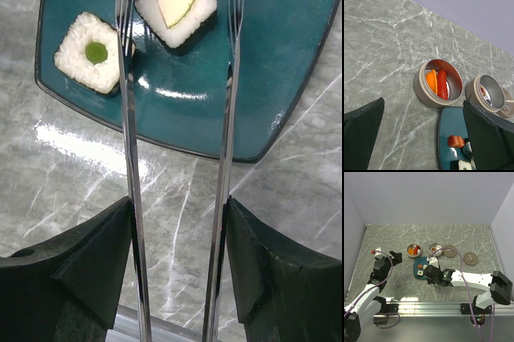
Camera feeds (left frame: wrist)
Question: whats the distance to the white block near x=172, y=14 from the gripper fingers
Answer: Around 11.5 cm, I'd say.

